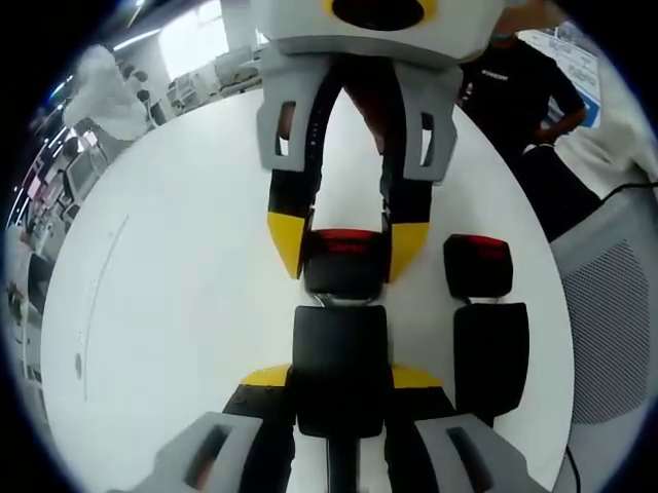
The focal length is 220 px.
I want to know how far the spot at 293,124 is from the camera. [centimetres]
8.6

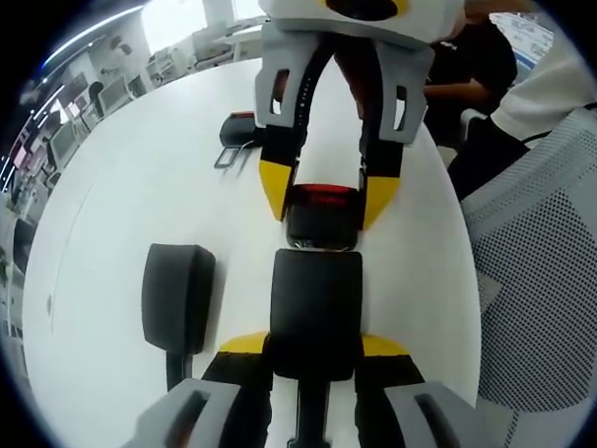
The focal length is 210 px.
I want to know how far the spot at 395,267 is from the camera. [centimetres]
13.4

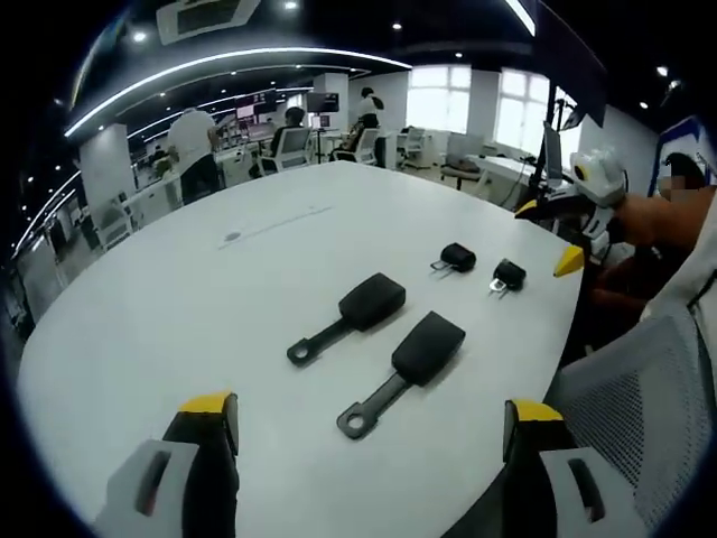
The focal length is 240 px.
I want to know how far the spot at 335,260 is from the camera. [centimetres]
37.5

